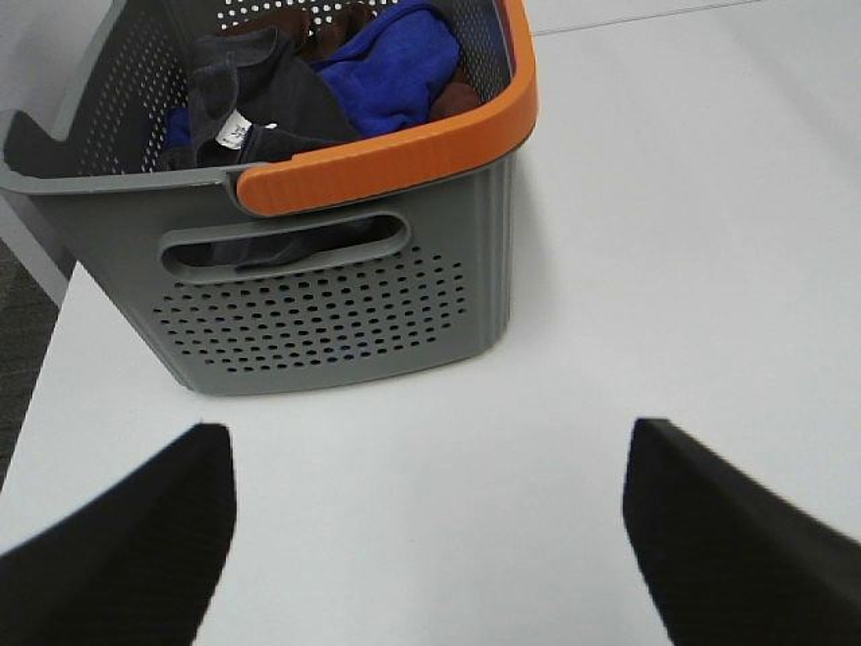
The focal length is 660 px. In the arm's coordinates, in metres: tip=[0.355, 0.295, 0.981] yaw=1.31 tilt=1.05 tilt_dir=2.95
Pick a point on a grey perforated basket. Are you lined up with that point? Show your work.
Grey perforated basket: at (324, 316)
Where the gripper would land if it went straight down: below the picture
Error right in the picture ≈ -0.075 m
Error up in the picture ≈ 0.175 m
Picture right, in the arm's axes = (cos(yaw), sin(yaw)) = (cos(1.31), sin(1.31)) = (0.258, 0.966)
Picture up, in the arm's axes = (-sin(yaw), cos(yaw)) = (-0.966, 0.258)
Move = error right · picture right + error up · picture up = -0.075 · (0.258, 0.966) + 0.175 · (-0.966, 0.258) = (-0.188, -0.027) m
Goal = tip + move = (0.355, 0.295) + (-0.188, -0.027) = (0.167, 0.268) m
Distance to move = √((-0.188)² + (-0.027)²) = 0.190 m
Lined up (within 0.02 m)? 0.190 ≥ 0.02, so no
